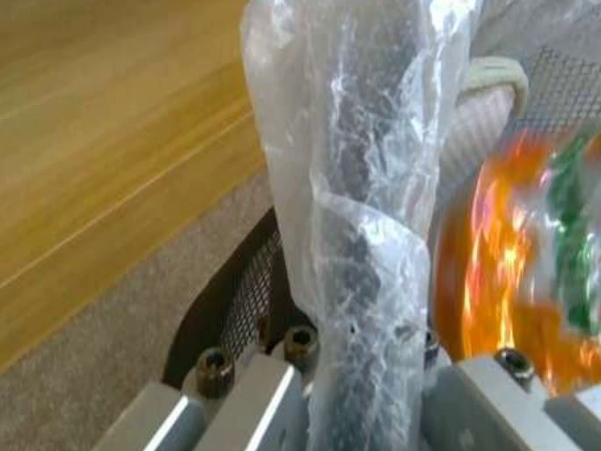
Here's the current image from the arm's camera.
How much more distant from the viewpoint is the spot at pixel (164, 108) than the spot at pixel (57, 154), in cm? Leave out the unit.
6.1
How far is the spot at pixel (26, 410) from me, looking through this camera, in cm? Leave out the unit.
36.3
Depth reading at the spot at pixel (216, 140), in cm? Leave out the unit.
44.8
